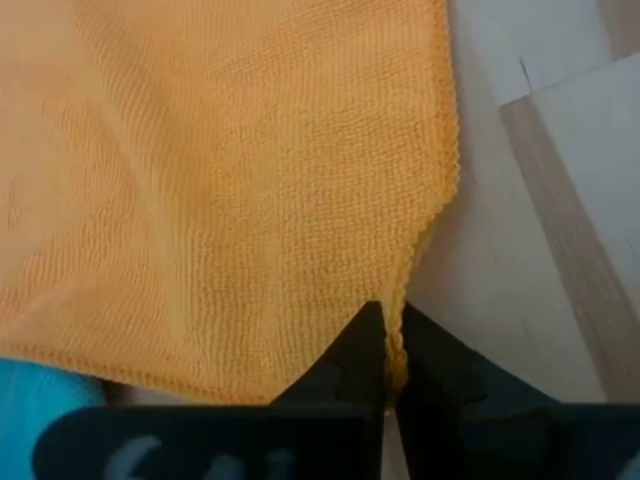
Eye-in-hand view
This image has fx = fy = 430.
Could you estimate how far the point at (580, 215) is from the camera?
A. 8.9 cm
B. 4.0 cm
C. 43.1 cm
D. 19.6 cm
A.
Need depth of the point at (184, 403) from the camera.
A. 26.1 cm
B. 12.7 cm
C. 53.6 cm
B.
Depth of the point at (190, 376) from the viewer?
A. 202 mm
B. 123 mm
B.
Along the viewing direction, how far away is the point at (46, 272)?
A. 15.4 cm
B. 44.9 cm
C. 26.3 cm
A.
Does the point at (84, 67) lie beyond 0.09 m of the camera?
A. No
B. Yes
B.
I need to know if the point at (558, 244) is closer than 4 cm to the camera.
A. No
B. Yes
A.
